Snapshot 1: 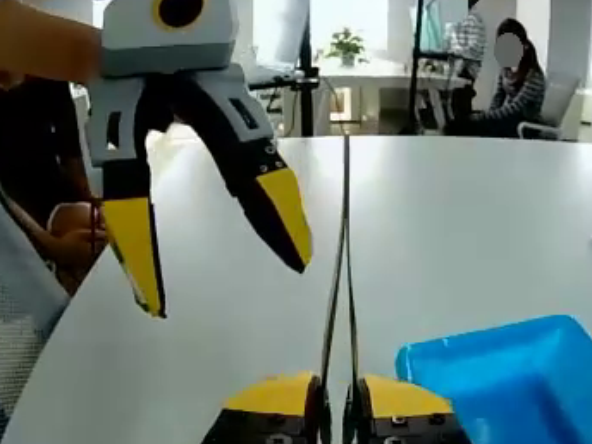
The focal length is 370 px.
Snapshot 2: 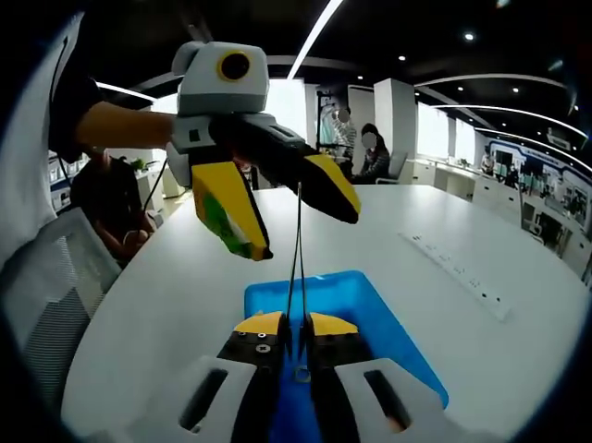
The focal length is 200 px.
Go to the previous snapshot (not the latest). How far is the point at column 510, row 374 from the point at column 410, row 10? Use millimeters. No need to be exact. 4392mm.
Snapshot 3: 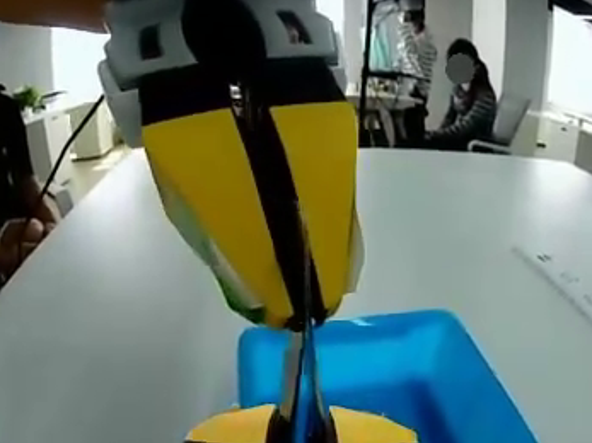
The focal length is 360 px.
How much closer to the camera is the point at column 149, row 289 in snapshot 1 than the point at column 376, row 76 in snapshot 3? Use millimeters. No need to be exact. 1635mm.
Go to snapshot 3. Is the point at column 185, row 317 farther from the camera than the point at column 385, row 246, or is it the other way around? The point at column 385, row 246.
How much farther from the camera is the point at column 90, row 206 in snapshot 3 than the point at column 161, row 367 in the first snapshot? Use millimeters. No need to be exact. 242mm.
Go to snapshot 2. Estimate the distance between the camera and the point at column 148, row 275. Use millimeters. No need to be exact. 254mm.
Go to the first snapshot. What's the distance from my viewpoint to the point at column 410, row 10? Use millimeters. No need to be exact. 3569mm.
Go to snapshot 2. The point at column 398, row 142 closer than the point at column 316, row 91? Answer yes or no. No.
